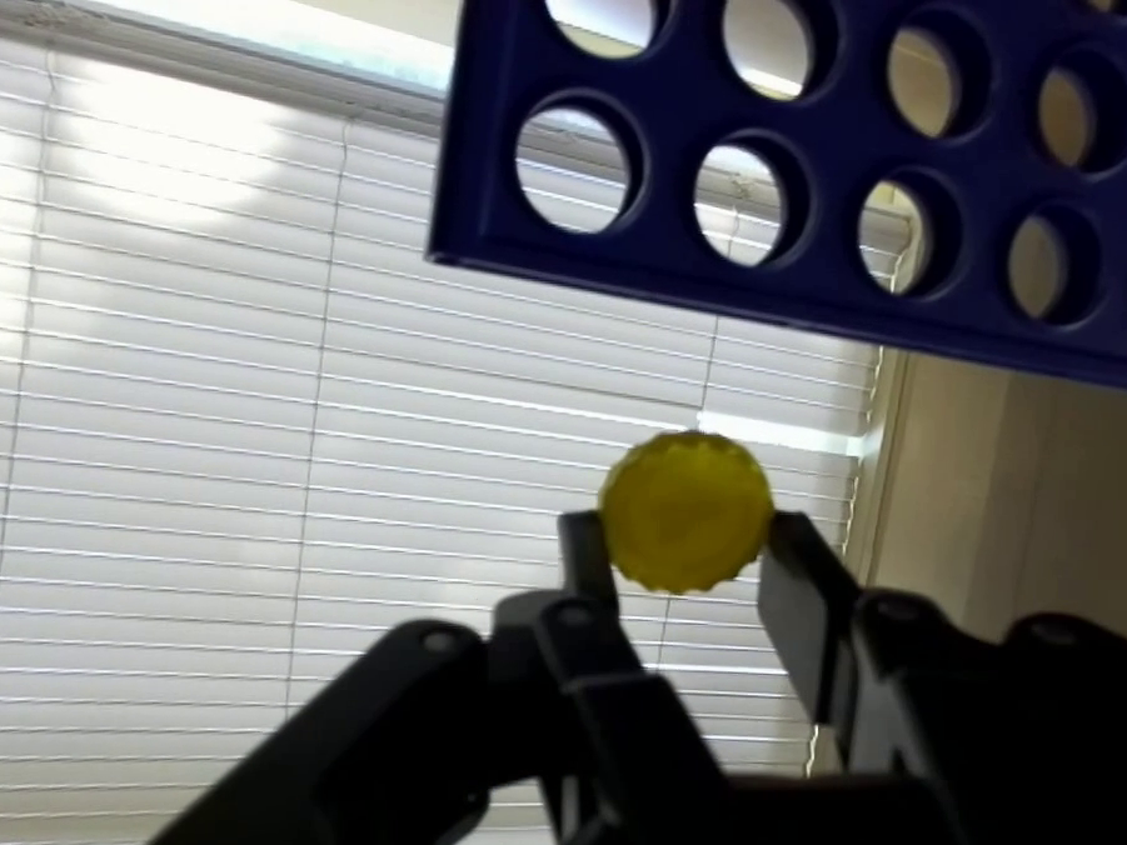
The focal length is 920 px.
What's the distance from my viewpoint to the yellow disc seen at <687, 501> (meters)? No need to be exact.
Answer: Roughly 0.16 m.
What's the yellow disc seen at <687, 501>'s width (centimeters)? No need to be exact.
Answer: roughly 3 cm
